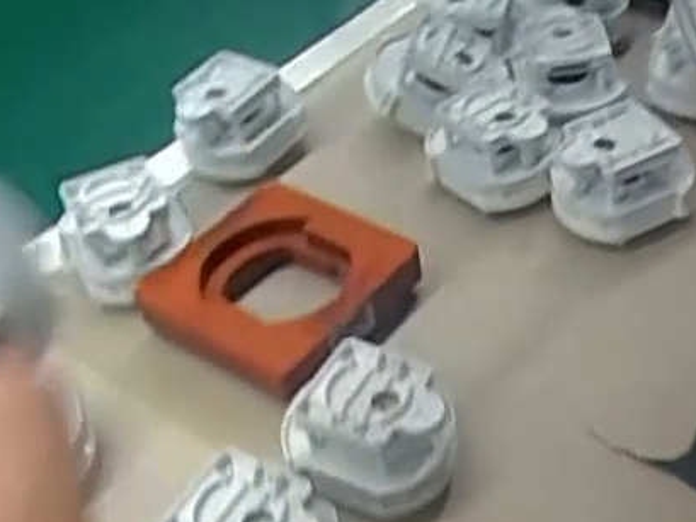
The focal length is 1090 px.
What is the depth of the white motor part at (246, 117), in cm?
58.5
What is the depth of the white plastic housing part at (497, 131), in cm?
56.1
